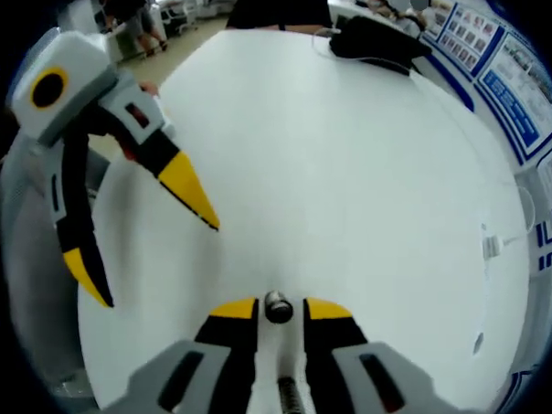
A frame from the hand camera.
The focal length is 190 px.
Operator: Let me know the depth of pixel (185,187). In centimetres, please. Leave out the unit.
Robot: 10.3
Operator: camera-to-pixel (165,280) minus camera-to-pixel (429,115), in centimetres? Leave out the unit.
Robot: -12.3
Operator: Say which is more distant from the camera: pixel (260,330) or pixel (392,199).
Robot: pixel (392,199)
